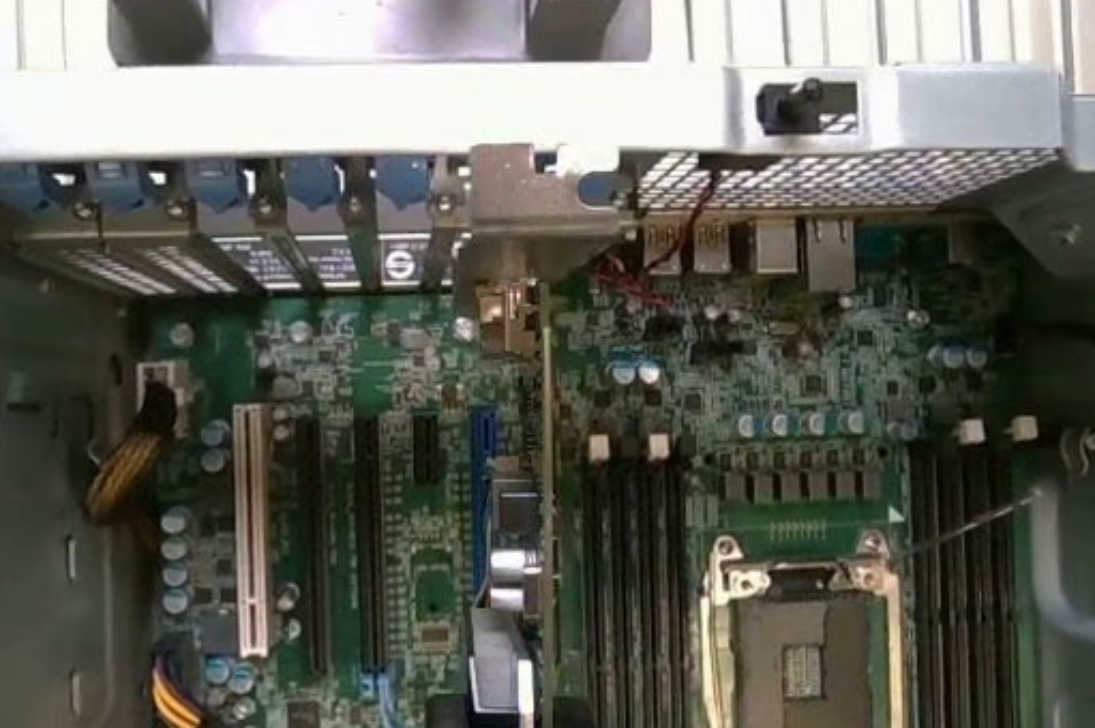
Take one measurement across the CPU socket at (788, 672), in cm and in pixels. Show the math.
True size ≈ 7.6 cm
Edges: (704, 676), (904, 668)
Size in the image = √((904 − 704)² + (676 − 668)²) = 200 px
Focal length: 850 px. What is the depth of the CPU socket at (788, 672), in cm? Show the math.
Distance = focal length × true size / size in the image = 850 × 7.6 / 200 = 32.3 cm
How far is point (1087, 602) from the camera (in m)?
0.30
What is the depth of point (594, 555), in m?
0.30
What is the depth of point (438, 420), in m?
0.30
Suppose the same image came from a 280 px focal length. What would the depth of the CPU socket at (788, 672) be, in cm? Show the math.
Distance = focal length × true size / size in the image = 280 × 7.6 / 200 = 10.6 cm
